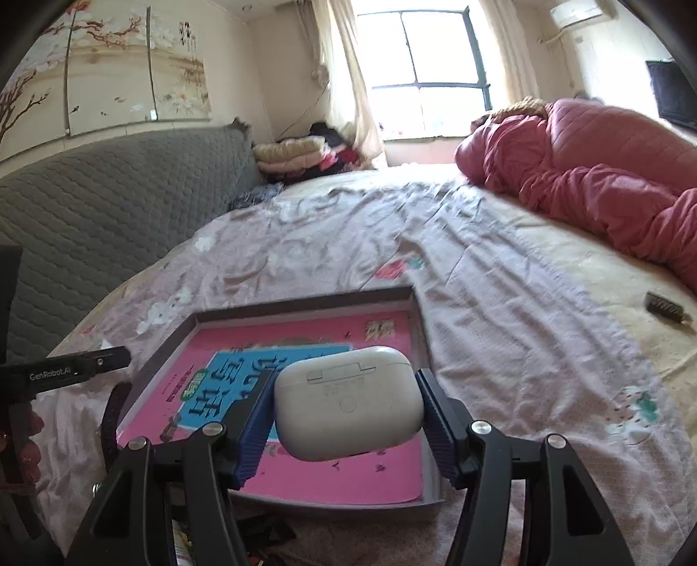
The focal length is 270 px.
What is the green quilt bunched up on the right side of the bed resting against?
The quilt bunched up on the right side is pink, not green.
Measured from the camera, is the white earbud case at (348, 402) farther than the point at (117, 340)?
no
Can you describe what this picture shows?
A black gripper holds a small white case above a shallow tray with a pink and blue base, on a bed in a bright bedroom.
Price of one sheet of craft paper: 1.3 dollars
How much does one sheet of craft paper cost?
One sheet of craft paper costs 1.3 dollars.
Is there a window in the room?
Yes, there is.
I want to know how far the white earbud case at (348, 402) is from the point at (400, 453). Answer in millimeters.
95 mm
Tell me which of the point at (563, 205) and the point at (195, 413) is more distant from the lens.
the point at (563, 205)
